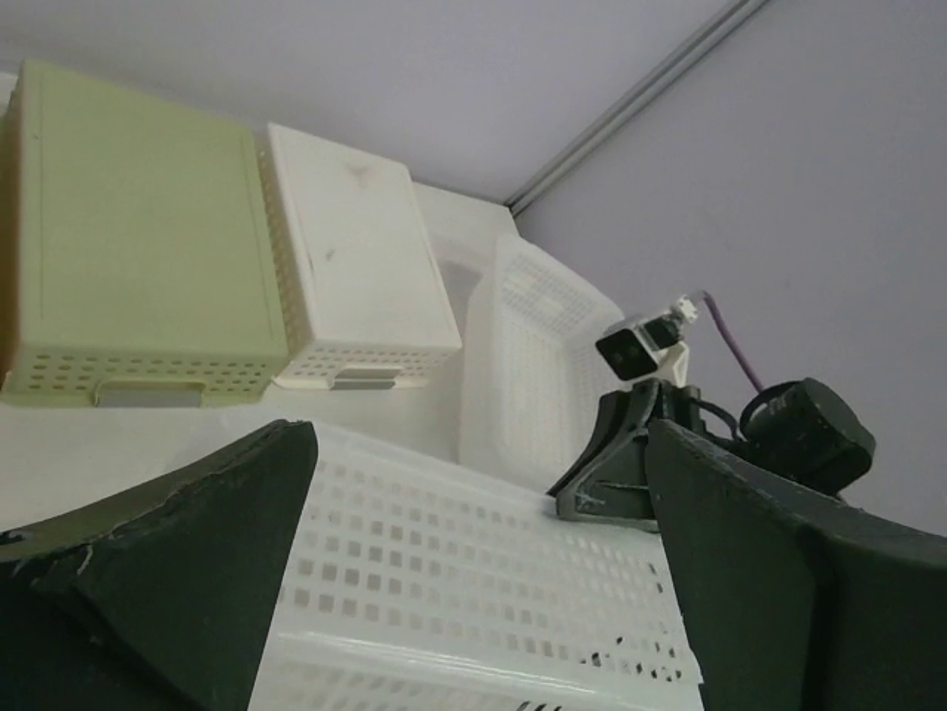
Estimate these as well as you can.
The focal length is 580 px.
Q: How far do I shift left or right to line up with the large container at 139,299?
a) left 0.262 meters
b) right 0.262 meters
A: a
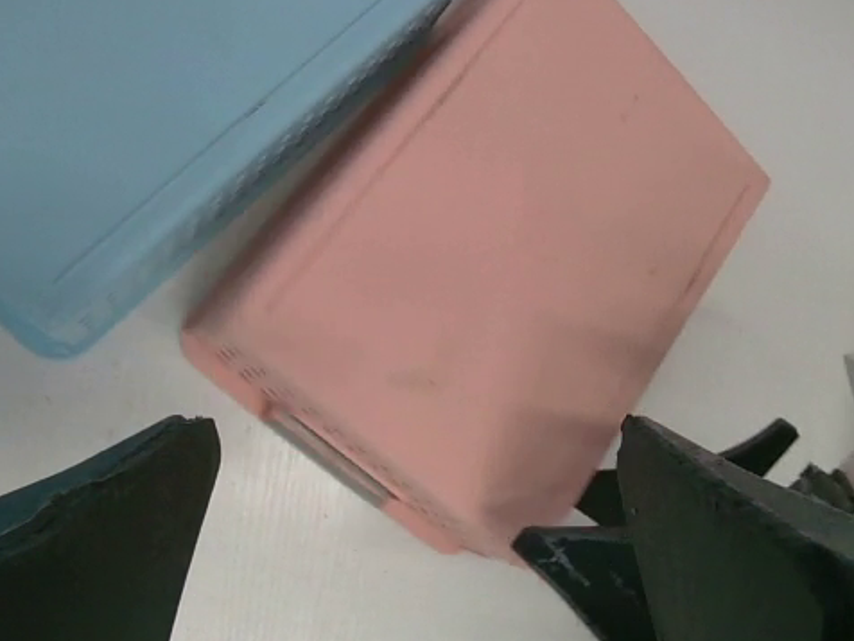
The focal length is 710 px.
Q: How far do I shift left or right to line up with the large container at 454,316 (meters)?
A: right 0.019 meters
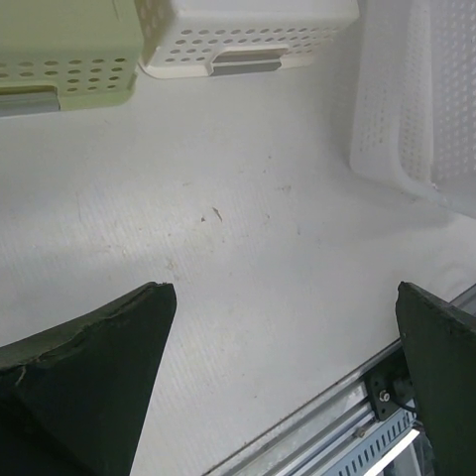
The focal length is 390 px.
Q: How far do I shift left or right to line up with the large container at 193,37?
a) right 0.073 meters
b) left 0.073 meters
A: b
